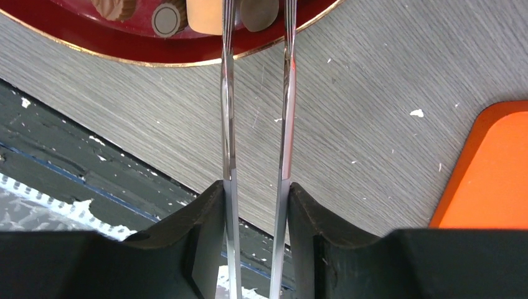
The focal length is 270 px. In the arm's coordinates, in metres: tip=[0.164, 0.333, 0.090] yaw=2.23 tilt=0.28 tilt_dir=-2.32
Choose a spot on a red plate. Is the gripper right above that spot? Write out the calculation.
Red plate: pixel (66, 20)
Going straight down, the gripper lands at: (261, 118)
Error right in the picture ≈ -0.119 m
Error up in the picture ≈ 0.075 m
Picture right, in the arm's axes = (cos(yaw), sin(yaw)) = (cos(2.23), sin(2.23)) = (-0.612, 0.790)
Picture up, in the arm's axes = (-sin(yaw), cos(yaw)) = (-0.790, -0.612)
Move = error right * picture right + error up * picture up = -0.119 * (-0.612, 0.790) + 0.075 * (-0.790, -0.612) = (0.014, -0.140) m
Target = tip + move = (0.164, 0.333) + (0.014, -0.140) = (0.178, 0.193) m
Distance to move = sqrt(0.014^2 + (-0.140)^2) = 0.141 m
Lined up (within 0.02 m)? 0.141 >= 0.02, so no
